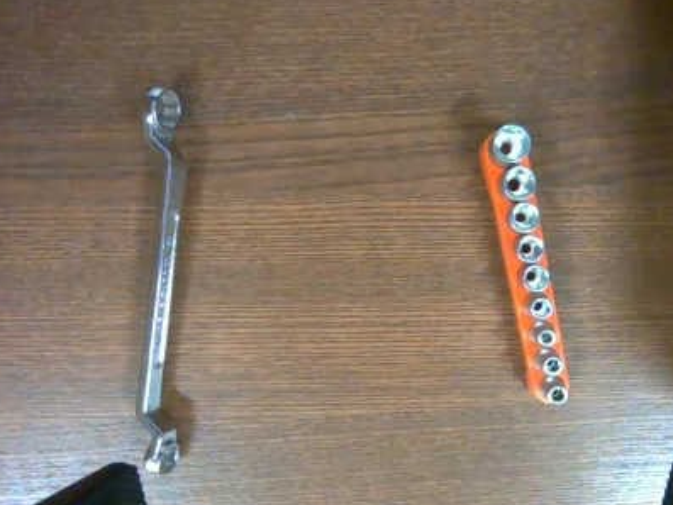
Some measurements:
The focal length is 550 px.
the wrench @ column 163, row 114 vertical displacement from fingertip boresight, wrist camera = 40mm up
the wrench @ column 163, row 114 left/right of gripper = left
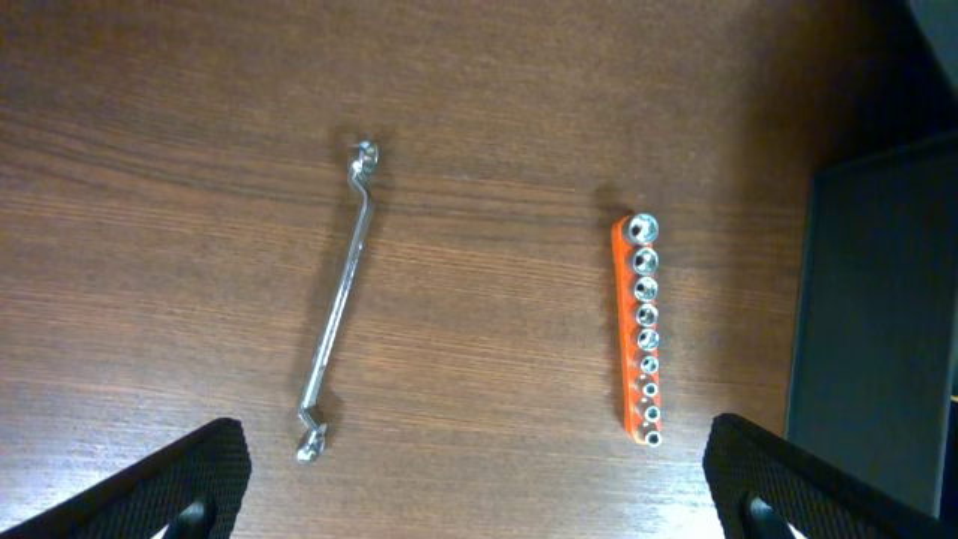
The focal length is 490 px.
the wrench @ column 367, row 151 vertical displacement from fingertip boresight, wrist camera = 18mm up
the wrench @ column 367, row 151 left/right of gripper = left
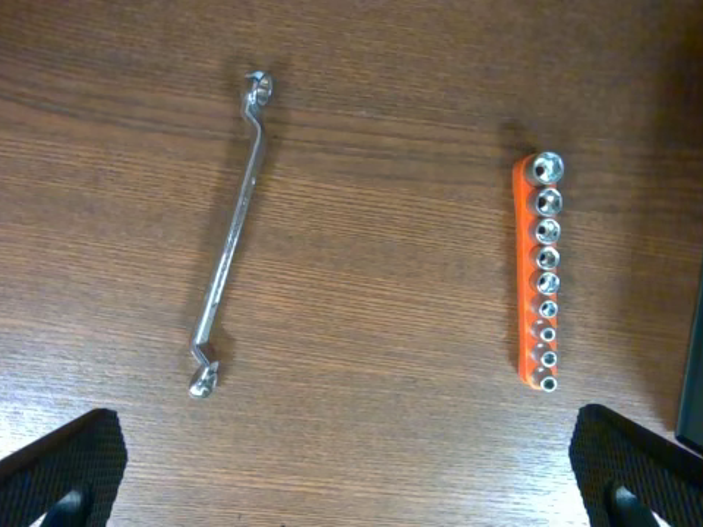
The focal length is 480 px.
the wrench @ column 257, row 97 vertical displacement from fingertip boresight, wrist camera = 44mm up
the wrench @ column 257, row 97 left/right of gripper = left
